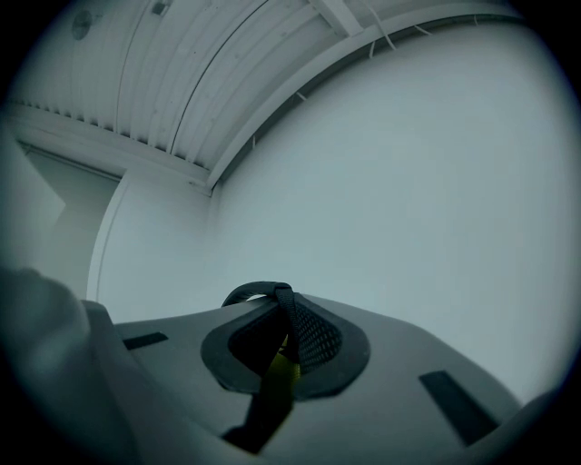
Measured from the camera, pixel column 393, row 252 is 31.3 cm away.
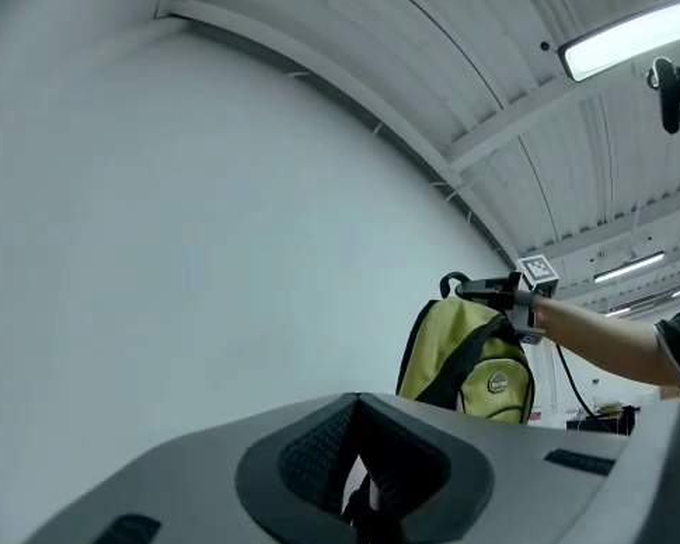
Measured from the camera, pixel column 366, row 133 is 122.2 cm away.
